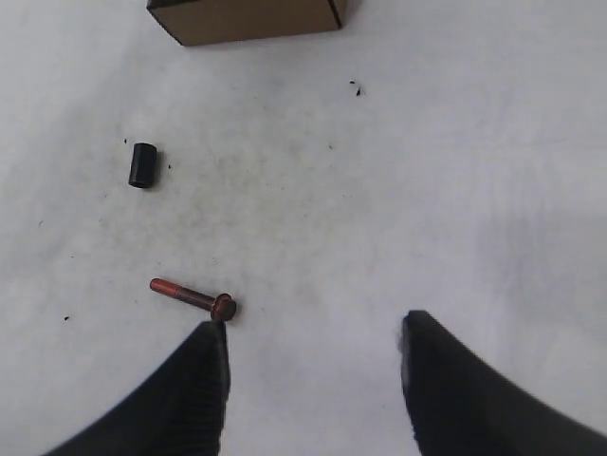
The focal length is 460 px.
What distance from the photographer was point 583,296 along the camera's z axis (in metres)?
0.268

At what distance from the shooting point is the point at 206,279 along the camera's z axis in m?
0.351

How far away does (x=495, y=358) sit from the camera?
0.274 m

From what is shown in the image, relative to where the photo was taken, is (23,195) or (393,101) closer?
(393,101)

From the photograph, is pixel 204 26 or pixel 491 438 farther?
pixel 204 26

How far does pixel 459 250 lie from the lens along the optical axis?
0.297 meters

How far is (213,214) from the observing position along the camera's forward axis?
365 mm

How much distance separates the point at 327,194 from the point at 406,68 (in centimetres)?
11.0

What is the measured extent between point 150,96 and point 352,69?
18.6 centimetres

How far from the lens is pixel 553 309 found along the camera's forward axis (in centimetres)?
27.2

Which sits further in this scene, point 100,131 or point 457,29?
point 100,131

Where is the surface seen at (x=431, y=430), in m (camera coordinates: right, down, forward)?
(0.026, 0.046, 0.096)

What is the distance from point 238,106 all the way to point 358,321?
199 millimetres

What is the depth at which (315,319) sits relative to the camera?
0.315m

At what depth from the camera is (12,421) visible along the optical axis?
370 millimetres

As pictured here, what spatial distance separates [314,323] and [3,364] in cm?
27.3

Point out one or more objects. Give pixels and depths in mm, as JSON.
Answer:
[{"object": "white desk", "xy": [474, 142], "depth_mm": 314}, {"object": "short black cylindrical sleeve", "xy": [143, 164], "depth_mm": 380}, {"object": "loose copper-coloured bolt", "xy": [192, 297], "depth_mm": 337}]

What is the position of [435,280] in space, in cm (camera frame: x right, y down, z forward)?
(8.2, 4.6, 29.7)
